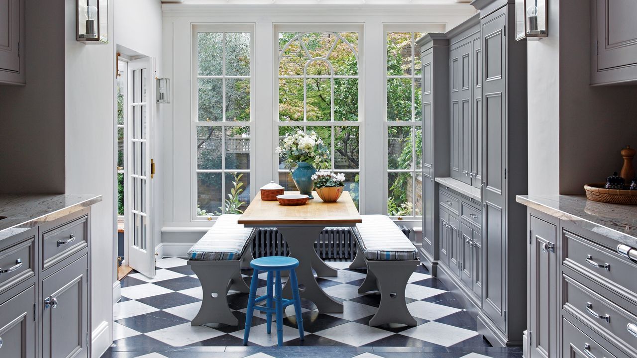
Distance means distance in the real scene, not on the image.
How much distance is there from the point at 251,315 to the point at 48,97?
1.86 meters

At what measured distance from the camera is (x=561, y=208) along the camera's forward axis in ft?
8.04

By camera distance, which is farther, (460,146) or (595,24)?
(460,146)

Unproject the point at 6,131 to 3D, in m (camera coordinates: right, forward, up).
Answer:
(-1.72, 3.04, 0.26)

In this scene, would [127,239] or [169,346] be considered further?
[127,239]

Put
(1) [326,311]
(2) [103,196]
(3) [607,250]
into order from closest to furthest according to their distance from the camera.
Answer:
1. (3) [607,250]
2. (2) [103,196]
3. (1) [326,311]

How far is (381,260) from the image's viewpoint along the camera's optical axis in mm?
4102

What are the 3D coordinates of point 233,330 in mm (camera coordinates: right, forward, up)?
(-623, 4031, -1110)

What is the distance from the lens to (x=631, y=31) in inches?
100

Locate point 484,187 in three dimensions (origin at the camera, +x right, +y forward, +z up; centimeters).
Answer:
(117, 388, -6)

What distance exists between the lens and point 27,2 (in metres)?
2.99

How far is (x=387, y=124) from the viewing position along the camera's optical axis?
642 cm

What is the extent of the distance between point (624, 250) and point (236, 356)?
2.19 m

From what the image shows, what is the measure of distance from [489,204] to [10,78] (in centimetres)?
301

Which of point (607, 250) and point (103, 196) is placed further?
point (103, 196)

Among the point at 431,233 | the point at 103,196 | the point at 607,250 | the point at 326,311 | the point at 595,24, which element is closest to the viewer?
the point at 607,250

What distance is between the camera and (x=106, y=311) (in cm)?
364

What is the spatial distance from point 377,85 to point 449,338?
10.8 ft

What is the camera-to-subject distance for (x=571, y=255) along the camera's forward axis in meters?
2.44

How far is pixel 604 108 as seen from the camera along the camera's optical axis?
2979 millimetres

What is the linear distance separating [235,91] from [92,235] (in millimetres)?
3388

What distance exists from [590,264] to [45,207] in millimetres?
2421

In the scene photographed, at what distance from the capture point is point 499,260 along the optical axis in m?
3.61
